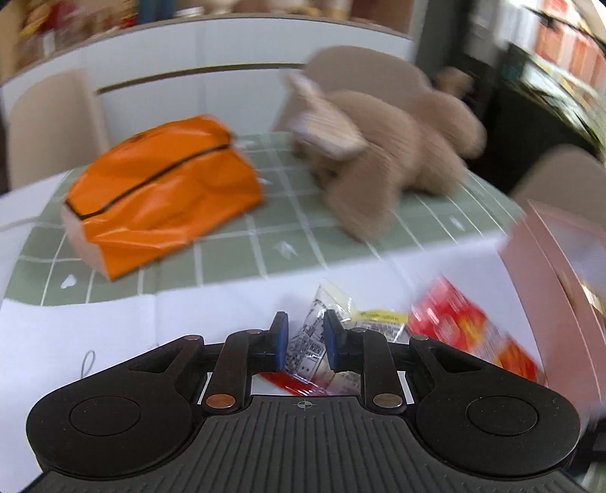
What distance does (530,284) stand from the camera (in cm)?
19.9

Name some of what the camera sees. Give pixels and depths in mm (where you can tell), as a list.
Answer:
- clear crinkled snack packet (309, 341)
- white sheet (114, 326): 157 mm
- orange bag (159, 190): 184 mm
- worktop (235, 258): 214 mm
- pink box (561, 273)

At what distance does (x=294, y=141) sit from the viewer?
1.036 ft

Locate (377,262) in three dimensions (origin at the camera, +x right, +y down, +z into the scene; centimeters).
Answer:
(6.1, 1.0, 22.7)

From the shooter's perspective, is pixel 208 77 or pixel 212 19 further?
pixel 208 77

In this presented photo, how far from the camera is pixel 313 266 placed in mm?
217

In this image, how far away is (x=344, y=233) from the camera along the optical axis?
0.811 ft

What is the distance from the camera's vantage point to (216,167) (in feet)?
0.694

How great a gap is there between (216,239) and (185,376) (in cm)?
16.5

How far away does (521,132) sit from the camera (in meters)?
1.385

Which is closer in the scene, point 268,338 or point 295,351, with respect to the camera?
point 268,338

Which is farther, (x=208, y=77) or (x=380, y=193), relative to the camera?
(x=208, y=77)

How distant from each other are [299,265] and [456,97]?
277mm

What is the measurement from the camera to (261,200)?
0.256m

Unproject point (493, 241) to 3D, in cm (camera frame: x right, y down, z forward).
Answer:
(21.4, -1.0, 26.7)

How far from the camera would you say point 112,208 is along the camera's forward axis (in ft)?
0.526

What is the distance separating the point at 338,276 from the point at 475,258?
0.487 feet

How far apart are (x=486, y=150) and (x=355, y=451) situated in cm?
228.0
